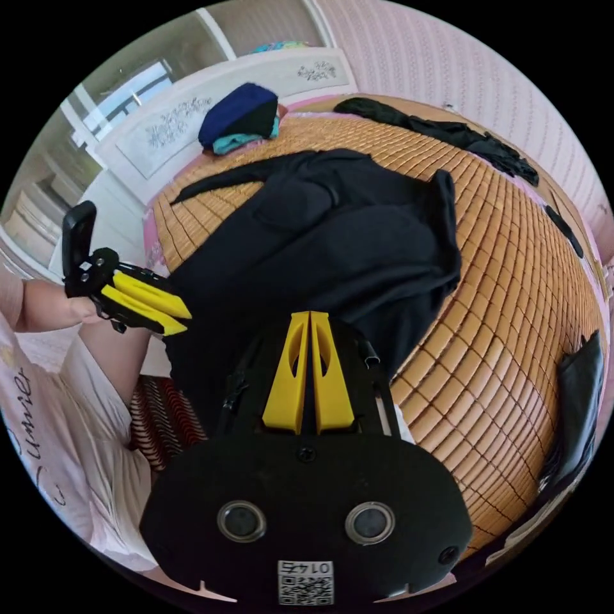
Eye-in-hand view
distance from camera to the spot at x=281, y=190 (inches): 12.4
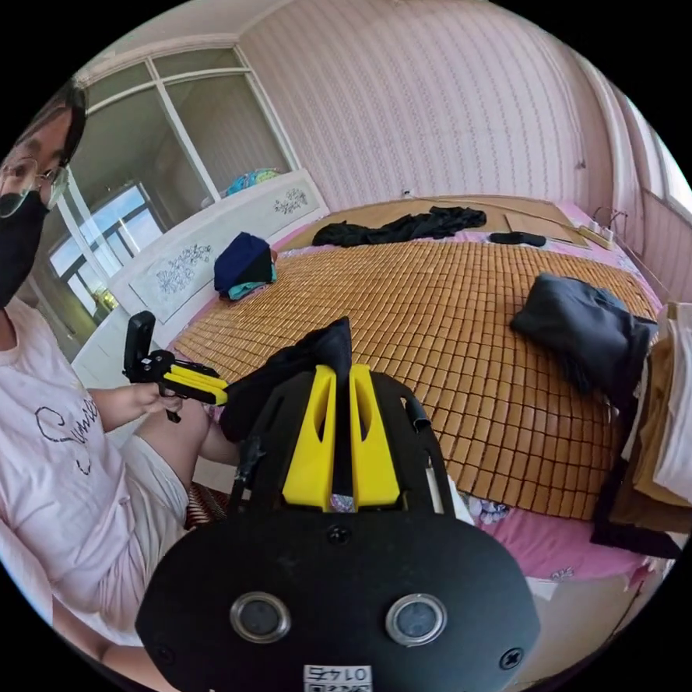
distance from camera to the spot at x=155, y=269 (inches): 41.3
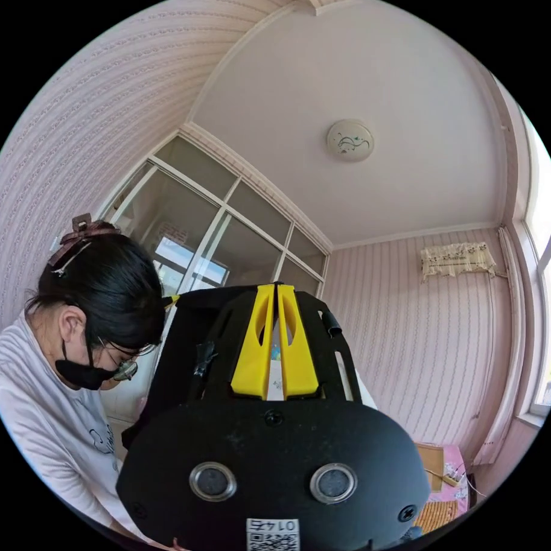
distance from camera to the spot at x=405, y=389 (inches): 55.8
